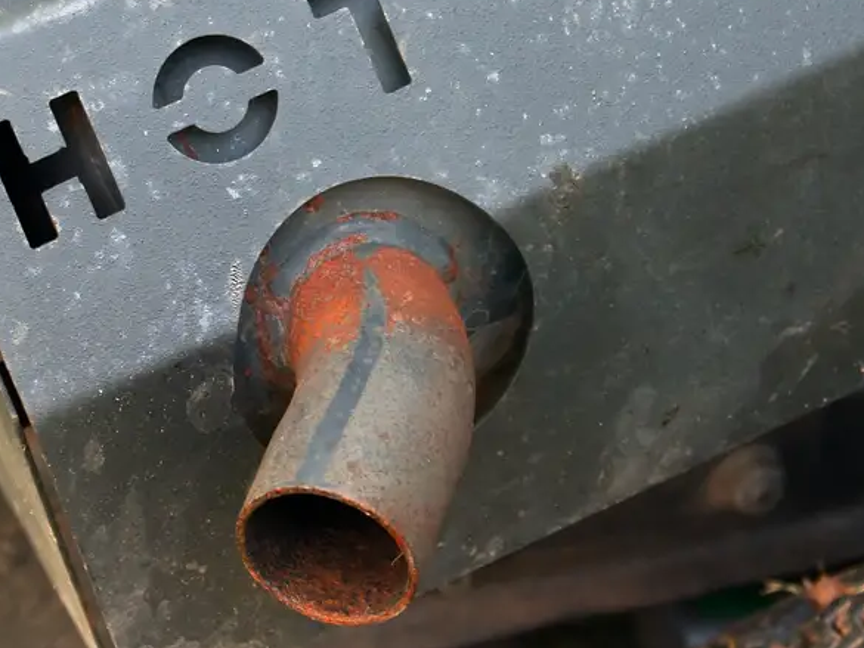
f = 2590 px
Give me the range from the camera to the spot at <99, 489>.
44.9 centimetres

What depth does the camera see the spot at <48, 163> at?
43.8 centimetres

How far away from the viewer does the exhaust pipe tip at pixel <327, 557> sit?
41.3 centimetres

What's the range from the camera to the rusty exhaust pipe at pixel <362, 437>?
39.1 centimetres

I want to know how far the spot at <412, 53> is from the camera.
44.6 centimetres

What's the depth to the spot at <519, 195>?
45.0 centimetres

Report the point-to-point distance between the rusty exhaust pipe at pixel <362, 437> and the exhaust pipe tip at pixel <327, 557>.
3.1 centimetres

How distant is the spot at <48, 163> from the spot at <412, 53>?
6.5 centimetres

